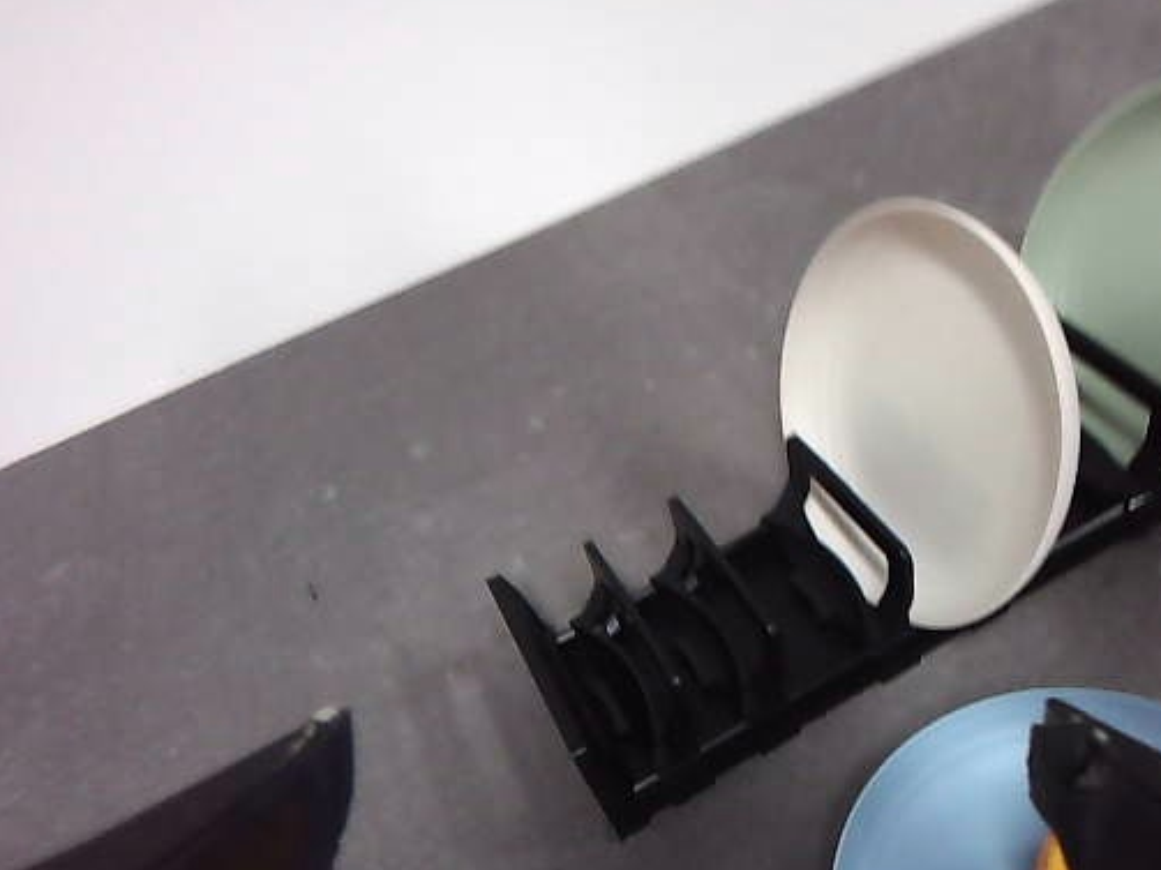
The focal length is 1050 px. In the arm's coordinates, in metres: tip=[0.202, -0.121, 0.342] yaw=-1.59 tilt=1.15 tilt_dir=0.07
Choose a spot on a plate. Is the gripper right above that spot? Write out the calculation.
Plate: at (926, 370)
Spot straight below the gripper: below the image
Offset right in the image ~ 0.070 m
Offset up in the image ~ 0.328 m
Image right, in the arm's axes = (cos(yaw), sin(yaw)) = (cos(-1.59), sin(-1.59)) = (-0.019, -1.000)
Image up, in the arm's axes = (-sin(yaw), cos(yaw)) = (1.000, -0.019)
Move = offset right * image right + offset up * image up = 0.070 * (-0.019, -1.000) + 0.328 * (1.000, -0.019) = (0.327, -0.076) m
Target = tip + move = (0.202, -0.121) + (0.327, -0.076) = (0.529, -0.197) m
Distance to move = sqrt(0.327**2 + (-0.076)**2) = 0.336 m
Lined up (within 0.02 m)? 0.336 >= 0.02, so no
